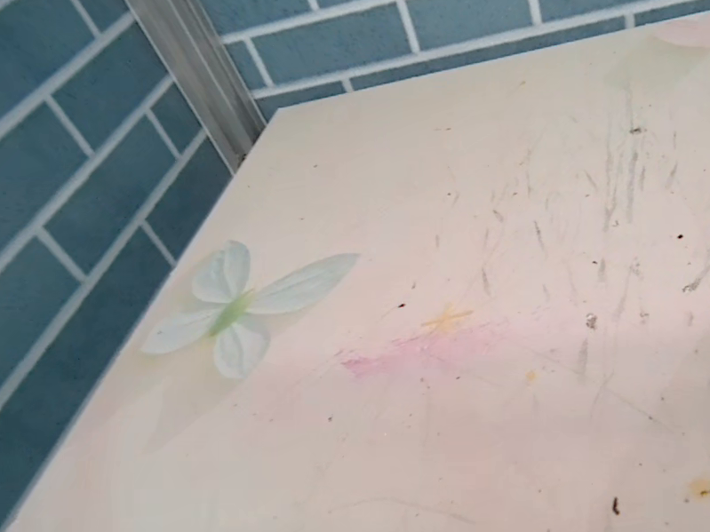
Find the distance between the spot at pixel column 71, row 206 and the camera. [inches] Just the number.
17.7
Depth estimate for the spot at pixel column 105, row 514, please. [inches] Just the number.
10.6
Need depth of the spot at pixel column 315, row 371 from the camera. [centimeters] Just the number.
27.9
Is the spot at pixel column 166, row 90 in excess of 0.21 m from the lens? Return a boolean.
True
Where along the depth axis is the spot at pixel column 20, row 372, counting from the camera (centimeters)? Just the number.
39.6
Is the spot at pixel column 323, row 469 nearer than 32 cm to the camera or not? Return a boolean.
True
